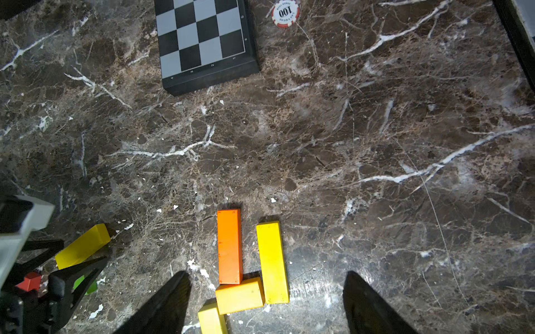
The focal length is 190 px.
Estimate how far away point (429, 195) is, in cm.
22.4
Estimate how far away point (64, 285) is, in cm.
20.6
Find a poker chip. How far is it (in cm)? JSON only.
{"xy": [285, 12], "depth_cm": 27.7}
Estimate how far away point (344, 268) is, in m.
0.234
